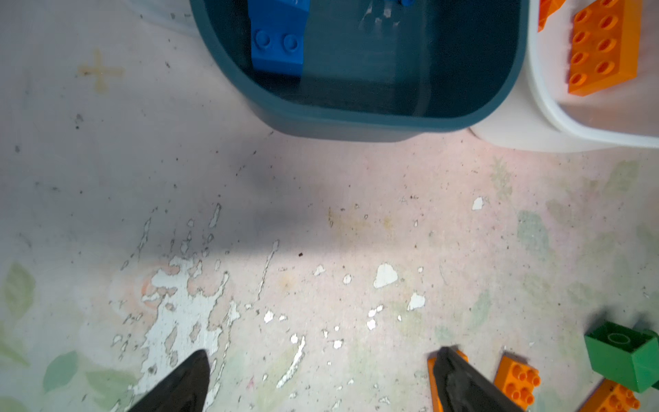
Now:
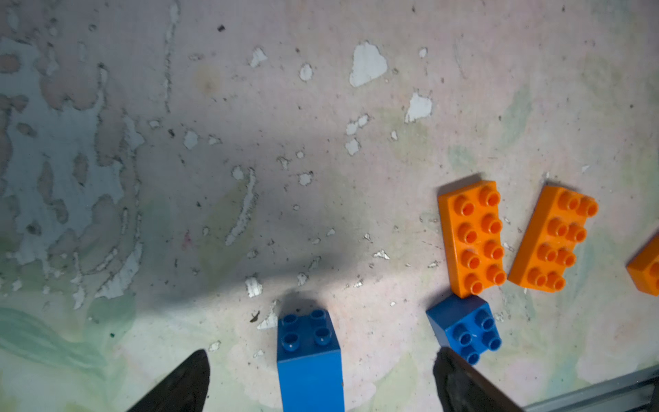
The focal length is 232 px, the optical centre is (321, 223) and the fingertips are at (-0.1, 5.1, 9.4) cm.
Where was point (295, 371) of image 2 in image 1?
out of view
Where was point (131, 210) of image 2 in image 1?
[219, 360]
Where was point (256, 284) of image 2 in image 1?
out of view
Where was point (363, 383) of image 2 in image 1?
out of view
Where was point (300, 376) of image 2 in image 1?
out of view
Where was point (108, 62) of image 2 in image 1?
[230, 270]
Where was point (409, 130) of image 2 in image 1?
[409, 315]
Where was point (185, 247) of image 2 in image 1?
[248, 388]
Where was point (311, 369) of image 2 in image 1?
out of view
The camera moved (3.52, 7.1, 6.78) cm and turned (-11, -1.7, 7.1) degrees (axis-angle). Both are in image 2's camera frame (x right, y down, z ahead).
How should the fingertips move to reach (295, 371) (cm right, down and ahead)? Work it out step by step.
In image 1: out of view, so can't triangulate
Depth ≈ 11.0 cm
Right of the camera ≈ -1.2 cm
Down from the camera ≈ 6.5 cm
From the fingertips = (right, down, depth) - fingertips = (-1.2, 6.5, 11.0) - (-0.1, 5.1, 9.4) = (-1.1, 1.4, 1.6) cm
Would the fingertips close on that exact spot? no
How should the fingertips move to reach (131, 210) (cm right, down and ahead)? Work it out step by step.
In image 1: (219, 360)
Lens distortion: small
With the camera's turn undone = (219, 360) rotated by (11, 1.7, -7.1) degrees = (249, 314)
Shift in x = 249 - 131 = 118 px
Pixels from centre = 249 - 321 = -72 px
Depth = (focal length × move right - pixels from centre × move ahead) / shift = (232 × 3.52 - (-72) × 6.78) / 118 = (816.64 - (-488.16)) / 118 = 1304.8 / 118 = 11.1 cm
Right of the camera = (x - centre x) × depth / focal length = (131 - 321) × 11.1 / 232 = -9.1 cm
Down from the camera = (y - centre y) × depth / focal length = (210 - 223) × 11.1 / 232 = -0.6 cm
From the fingertips = (right, down, depth) - fingertips = (-9.1, -0.6, 11.1) - (-0.1, 5.1, 9.4) = (-9.0, -5.7, 1.7) cm
Would the fingertips close on that exact spot? no
